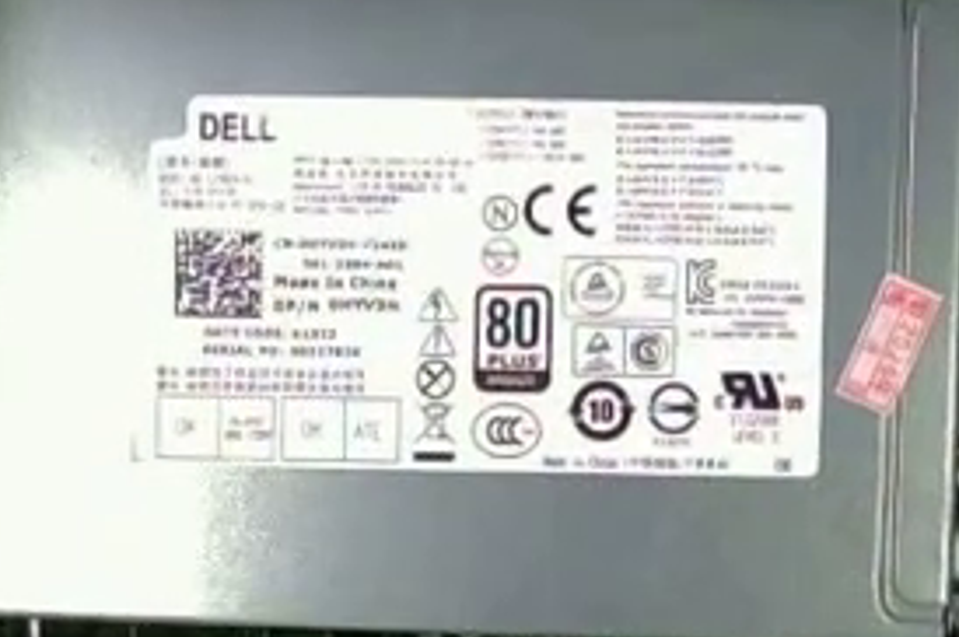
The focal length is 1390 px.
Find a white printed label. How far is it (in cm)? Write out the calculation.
Pixel: (435, 285)
Opposite edges: (163, 279), (820, 294)
Size in the image = √((820 − 163)² + (294 − 279)²) = 657 px
Real size ≈ 7.6 cm
Distance = focal length × real size / size in the image = 1390 × 7.6 / 657 = 16.1 cm
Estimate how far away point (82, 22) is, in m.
0.158
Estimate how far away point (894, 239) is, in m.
0.158
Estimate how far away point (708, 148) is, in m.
0.158
